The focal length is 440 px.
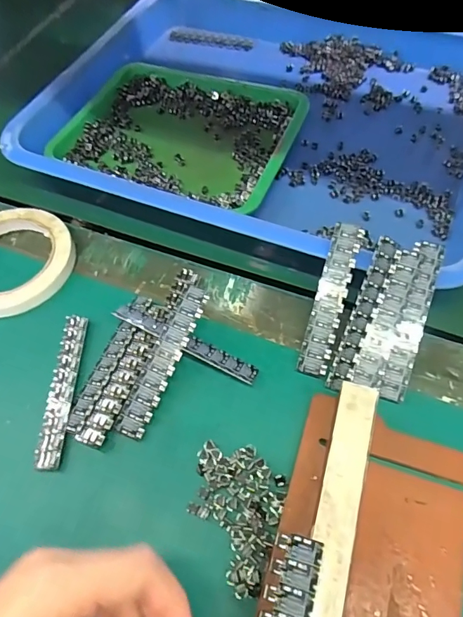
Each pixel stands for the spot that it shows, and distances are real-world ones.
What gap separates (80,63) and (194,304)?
344mm

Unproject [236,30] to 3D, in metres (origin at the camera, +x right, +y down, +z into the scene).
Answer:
(0.006, -0.348, 0.556)

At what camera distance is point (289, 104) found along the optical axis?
437 mm

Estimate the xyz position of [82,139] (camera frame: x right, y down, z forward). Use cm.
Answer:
(-14.9, -16.8, 44.2)

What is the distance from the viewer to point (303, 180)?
15.89 inches

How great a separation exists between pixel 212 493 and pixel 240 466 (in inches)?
0.89

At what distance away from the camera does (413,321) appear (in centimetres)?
29.4

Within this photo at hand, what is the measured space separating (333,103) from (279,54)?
12.0cm

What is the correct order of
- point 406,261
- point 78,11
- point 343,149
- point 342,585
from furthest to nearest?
point 78,11 > point 343,149 > point 406,261 > point 342,585

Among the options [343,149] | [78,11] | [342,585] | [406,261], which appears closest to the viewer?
[342,585]

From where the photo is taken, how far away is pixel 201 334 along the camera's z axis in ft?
1.060

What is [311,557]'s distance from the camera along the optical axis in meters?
0.217

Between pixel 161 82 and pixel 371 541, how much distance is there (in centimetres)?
46.7

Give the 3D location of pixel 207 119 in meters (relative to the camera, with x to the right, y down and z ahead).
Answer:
(-0.024, -0.193, 0.453)

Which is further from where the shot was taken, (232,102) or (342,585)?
(232,102)

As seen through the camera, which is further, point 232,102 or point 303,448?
point 232,102

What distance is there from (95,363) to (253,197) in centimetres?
18.4

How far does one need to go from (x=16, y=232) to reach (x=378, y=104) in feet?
1.232

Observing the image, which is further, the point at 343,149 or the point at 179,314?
the point at 343,149

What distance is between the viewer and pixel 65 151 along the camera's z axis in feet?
1.418

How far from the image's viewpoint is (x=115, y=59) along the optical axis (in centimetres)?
52.5

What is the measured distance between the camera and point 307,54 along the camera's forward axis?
514 mm

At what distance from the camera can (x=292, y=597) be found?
8.21 inches
